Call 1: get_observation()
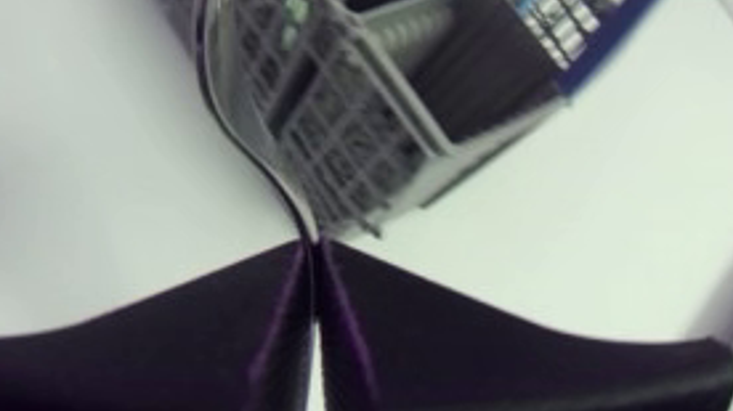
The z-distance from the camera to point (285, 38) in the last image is 22.5 cm.
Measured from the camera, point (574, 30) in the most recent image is 28.0 cm away.
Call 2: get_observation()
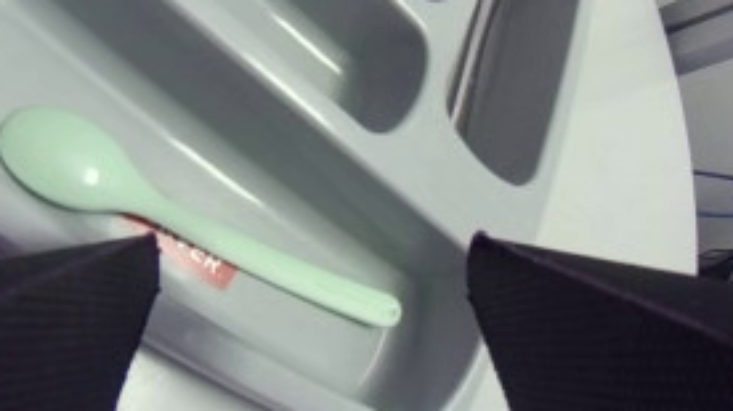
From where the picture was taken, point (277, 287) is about 18.4 cm away.
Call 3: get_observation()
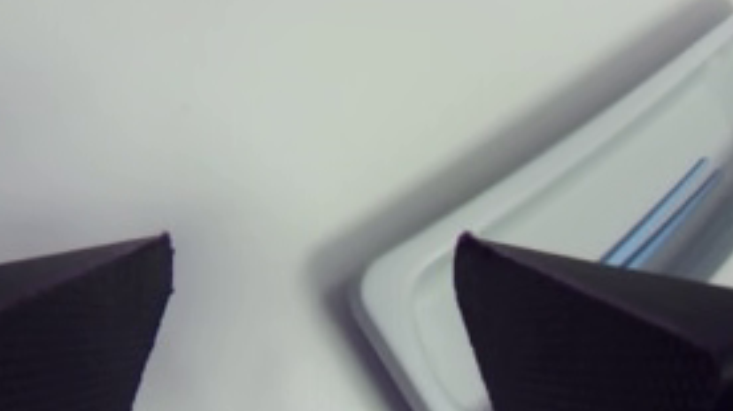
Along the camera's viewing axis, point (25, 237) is 18.9 cm out.
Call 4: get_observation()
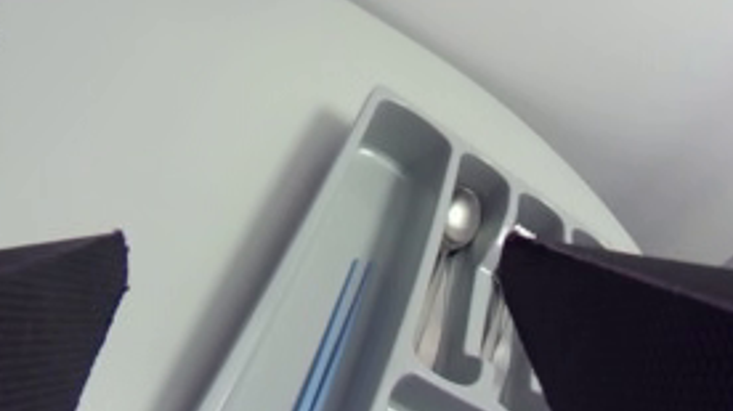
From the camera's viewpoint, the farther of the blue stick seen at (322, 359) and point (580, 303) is the blue stick seen at (322, 359).
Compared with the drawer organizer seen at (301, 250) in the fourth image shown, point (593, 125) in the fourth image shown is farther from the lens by 44.2 cm.
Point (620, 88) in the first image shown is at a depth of 44.0 cm.
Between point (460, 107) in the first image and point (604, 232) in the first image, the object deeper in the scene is point (604, 232) in the first image.
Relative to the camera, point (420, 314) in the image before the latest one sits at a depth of 22.3 cm.
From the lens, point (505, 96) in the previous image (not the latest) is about 27.0 cm away.
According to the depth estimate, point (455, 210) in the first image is 32.8 cm from the camera.
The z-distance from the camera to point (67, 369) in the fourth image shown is 7.8 cm.
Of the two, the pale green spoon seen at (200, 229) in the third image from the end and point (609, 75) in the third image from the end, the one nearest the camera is the pale green spoon seen at (200, 229) in the third image from the end.
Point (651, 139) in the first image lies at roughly 43.4 cm from the camera.
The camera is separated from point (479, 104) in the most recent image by 72.1 cm.
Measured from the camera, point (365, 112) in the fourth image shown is 47.2 cm away.
